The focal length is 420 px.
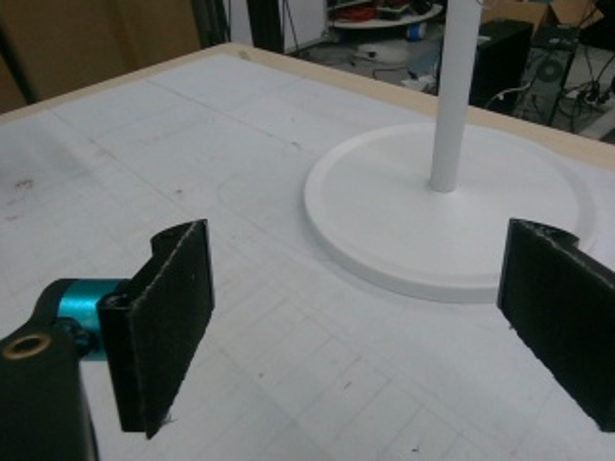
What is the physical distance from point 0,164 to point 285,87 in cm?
31.5

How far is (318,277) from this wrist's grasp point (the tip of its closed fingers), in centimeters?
14.8

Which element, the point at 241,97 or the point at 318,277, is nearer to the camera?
the point at 318,277

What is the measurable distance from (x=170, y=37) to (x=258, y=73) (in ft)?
5.129

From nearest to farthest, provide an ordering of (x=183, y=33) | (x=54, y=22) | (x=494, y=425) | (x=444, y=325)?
1. (x=494, y=425)
2. (x=444, y=325)
3. (x=54, y=22)
4. (x=183, y=33)

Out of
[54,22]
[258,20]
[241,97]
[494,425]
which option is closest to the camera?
[494,425]

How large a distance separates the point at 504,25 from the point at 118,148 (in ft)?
5.284

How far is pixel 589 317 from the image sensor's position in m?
0.073

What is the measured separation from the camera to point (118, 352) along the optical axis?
6.5 cm

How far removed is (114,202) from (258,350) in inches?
7.96

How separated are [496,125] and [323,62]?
211.9 centimetres

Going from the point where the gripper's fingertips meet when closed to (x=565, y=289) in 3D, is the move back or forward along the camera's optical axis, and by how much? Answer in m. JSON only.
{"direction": "back", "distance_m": 0.033}

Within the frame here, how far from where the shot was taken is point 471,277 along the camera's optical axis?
237 millimetres

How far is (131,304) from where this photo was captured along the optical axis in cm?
6.6

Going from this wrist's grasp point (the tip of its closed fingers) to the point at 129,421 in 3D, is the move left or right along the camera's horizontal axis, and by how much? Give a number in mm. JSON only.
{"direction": "left", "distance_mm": 39}

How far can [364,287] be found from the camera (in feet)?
0.820

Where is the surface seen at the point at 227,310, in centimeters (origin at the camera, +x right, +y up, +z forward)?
(-4.6, -4.6, 24.4)

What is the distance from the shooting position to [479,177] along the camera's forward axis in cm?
31.4

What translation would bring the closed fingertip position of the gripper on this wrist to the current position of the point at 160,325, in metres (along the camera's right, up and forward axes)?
(-0.036, -0.010, -0.038)

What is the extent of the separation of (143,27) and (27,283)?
1.820 metres

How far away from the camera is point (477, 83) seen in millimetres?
1454

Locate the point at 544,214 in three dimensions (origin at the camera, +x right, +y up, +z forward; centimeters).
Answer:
(16.0, 1.1, 27.7)

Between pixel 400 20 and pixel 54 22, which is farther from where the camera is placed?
pixel 400 20

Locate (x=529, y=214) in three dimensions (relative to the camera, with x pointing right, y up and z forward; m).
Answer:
(0.150, 0.011, 0.278)

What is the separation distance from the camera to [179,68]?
0.610m

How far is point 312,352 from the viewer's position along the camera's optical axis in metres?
0.217

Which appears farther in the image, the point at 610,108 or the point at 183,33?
the point at 183,33
